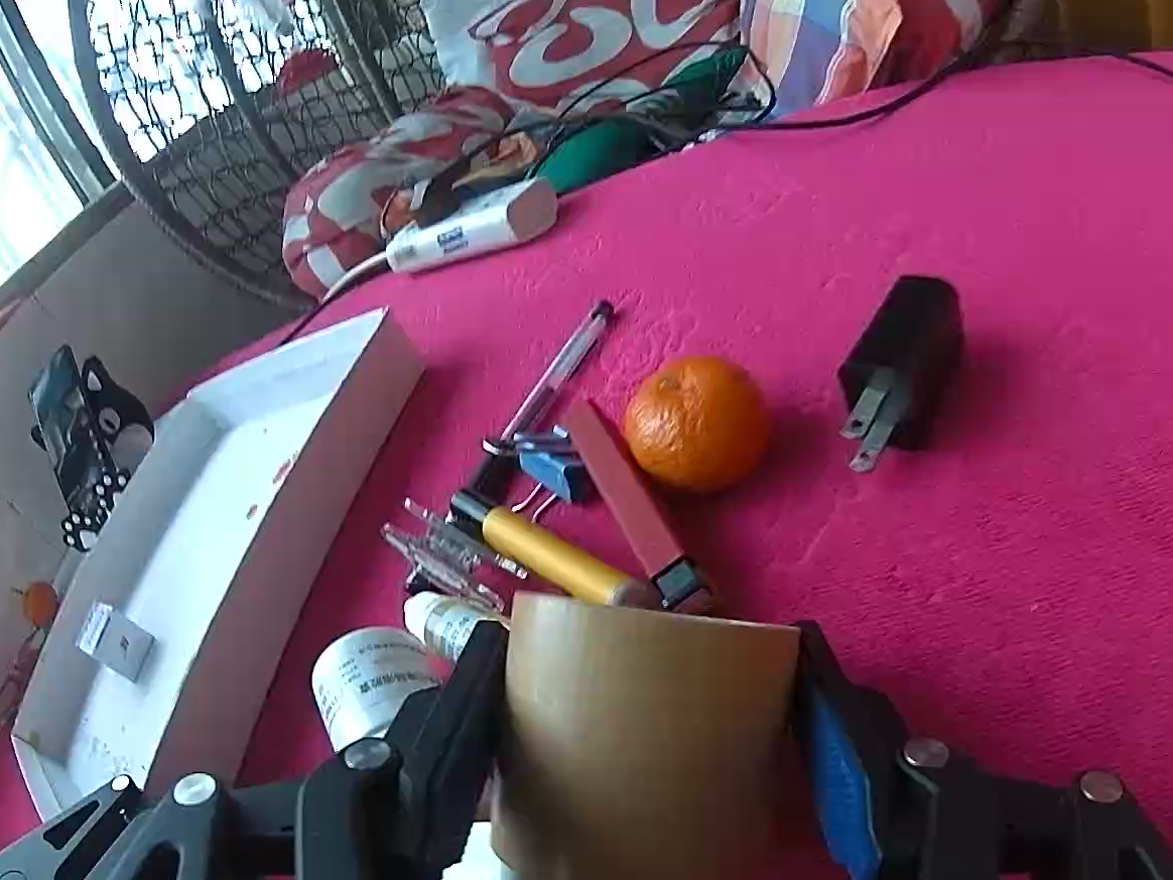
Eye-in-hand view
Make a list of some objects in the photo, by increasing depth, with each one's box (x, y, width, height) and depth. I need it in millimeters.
- white bottle: [311, 628, 129, 123], 138 mm
- black power adapter: [838, 275, 125, 198], 144 mm
- yellow marker: [451, 491, 209, 117], 148 mm
- white bottle: [404, 592, 101, 71], 161 mm
- orange fruit: [623, 357, 147, 137], 161 mm
- clear pen: [499, 299, 116, 143], 248 mm
- white bottle: [385, 177, 172, 95], 346 mm
- red patterned pillow: [283, 87, 229, 211], 470 mm

